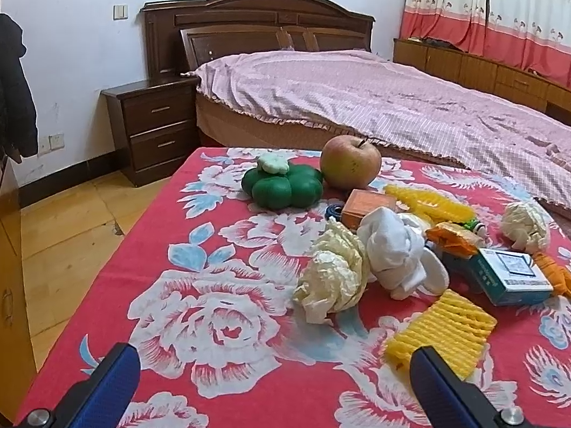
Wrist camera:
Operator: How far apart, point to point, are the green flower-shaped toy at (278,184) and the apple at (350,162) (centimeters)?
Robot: 8.7 cm
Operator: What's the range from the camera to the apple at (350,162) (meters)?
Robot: 0.364 m
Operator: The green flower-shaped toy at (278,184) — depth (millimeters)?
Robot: 357 mm
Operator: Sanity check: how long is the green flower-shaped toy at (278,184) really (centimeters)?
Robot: 9.2 cm
